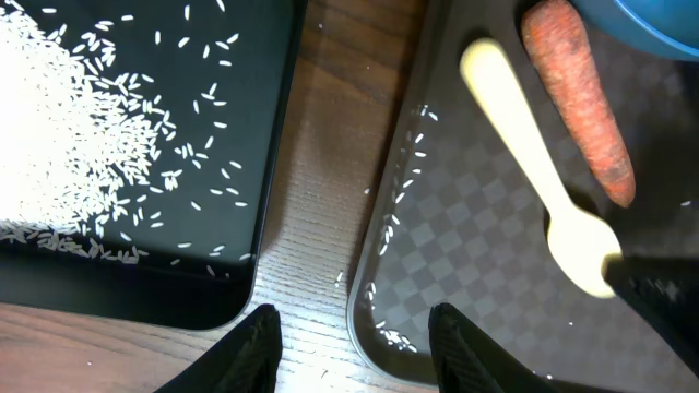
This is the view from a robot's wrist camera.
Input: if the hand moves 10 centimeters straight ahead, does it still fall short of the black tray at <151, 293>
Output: no
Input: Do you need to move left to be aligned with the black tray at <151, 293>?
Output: yes
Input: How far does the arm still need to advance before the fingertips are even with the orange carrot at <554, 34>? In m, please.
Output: roughly 0.126 meters
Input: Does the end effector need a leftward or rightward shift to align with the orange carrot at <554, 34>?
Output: right
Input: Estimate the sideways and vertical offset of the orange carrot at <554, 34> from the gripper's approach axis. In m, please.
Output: right by 0.103 meters, then up by 0.068 meters
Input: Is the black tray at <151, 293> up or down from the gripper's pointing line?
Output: down
